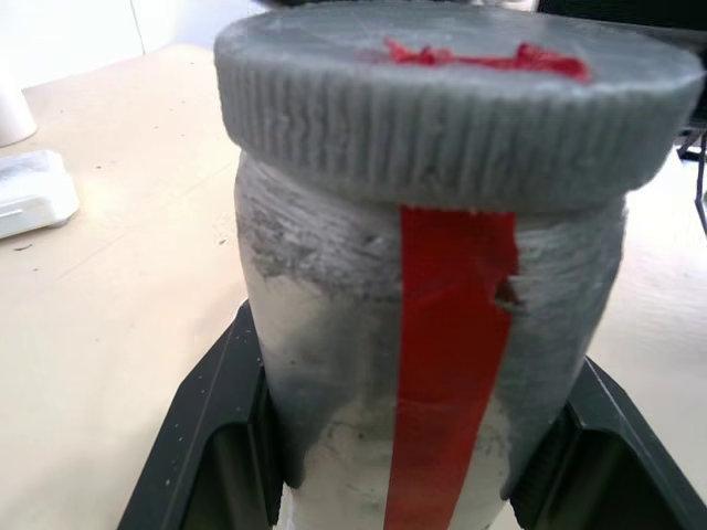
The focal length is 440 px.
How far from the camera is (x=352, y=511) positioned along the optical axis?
6.5cm

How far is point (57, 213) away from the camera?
1.008ft

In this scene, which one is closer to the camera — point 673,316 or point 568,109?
point 568,109

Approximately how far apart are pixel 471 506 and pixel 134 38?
0.855m

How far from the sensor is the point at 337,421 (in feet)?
0.185

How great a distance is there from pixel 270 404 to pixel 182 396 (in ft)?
0.040

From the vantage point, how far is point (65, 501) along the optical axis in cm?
17.7

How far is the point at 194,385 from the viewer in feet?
0.205

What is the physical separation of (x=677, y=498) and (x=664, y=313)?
0.851 ft

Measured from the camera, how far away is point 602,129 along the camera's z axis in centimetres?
4.5

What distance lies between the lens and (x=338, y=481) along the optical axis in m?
0.062

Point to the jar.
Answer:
(333, 366)

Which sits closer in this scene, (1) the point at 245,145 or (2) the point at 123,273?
(1) the point at 245,145

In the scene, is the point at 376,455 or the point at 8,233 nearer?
the point at 376,455

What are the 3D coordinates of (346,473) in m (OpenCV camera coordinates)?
(-0.001, 0.029, 0.061)

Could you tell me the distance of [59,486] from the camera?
18.2 cm

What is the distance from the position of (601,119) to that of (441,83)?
1.7 cm

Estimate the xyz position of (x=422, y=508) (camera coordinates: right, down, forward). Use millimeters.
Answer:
(10, 35, 62)
